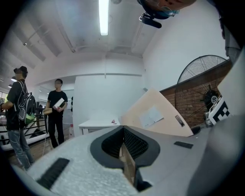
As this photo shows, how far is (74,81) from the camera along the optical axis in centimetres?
200.8

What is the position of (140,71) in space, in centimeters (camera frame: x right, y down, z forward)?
(68.3, -97.3, 198.7)

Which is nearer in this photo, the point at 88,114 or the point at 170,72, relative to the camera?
the point at 170,72

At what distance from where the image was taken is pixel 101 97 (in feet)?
5.397

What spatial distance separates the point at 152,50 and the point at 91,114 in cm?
283.4

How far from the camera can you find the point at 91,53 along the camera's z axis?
6.020 ft

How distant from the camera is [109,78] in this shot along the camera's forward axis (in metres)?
1.805

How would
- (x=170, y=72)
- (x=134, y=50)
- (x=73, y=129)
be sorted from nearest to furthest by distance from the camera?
(x=170, y=72) → (x=73, y=129) → (x=134, y=50)

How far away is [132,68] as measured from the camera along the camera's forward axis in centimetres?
195.1

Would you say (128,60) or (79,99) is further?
(128,60)

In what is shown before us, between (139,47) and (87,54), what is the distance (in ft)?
6.932

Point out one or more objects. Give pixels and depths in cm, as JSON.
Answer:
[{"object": "white bench", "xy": [97, 123], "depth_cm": 113.9}]

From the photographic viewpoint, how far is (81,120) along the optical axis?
1427 mm

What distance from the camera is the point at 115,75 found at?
185.6 cm

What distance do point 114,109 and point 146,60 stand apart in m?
2.155

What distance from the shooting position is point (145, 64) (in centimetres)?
197.8

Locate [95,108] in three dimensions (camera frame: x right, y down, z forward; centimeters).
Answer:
(-77.1, 30.6, 156.4)

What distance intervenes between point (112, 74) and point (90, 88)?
0.839 m
